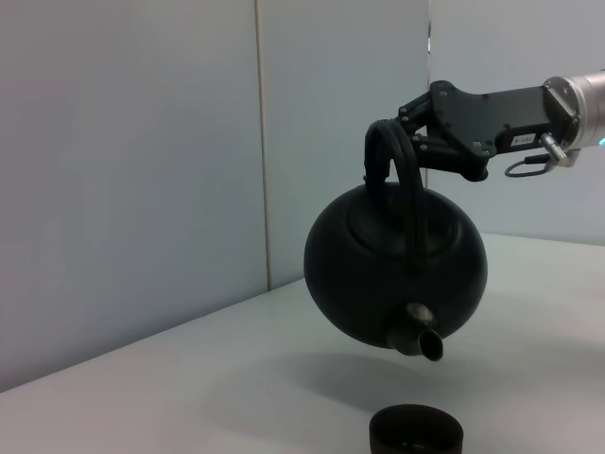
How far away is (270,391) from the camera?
16.81 inches

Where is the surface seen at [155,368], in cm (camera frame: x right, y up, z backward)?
(-11.5, -11.4, -47.5)

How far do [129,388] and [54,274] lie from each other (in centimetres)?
11.3

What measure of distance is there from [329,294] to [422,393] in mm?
117

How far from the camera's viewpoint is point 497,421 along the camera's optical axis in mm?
374

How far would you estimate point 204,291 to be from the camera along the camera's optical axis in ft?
1.951

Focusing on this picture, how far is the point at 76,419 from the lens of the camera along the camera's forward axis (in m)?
0.401

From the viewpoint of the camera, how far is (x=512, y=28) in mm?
810

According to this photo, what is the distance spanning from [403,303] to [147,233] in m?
0.283

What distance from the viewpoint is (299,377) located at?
44.6 centimetres

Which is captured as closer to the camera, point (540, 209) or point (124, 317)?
point (124, 317)

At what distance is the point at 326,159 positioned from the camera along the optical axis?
719 mm

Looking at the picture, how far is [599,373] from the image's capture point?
0.431m

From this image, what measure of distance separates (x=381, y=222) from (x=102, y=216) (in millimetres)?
262

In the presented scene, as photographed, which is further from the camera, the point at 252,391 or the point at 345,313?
the point at 252,391

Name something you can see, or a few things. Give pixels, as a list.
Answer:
- handle (397, 156)

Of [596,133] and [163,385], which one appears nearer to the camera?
[596,133]

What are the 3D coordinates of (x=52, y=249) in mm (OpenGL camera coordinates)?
(-196, -16, -467)
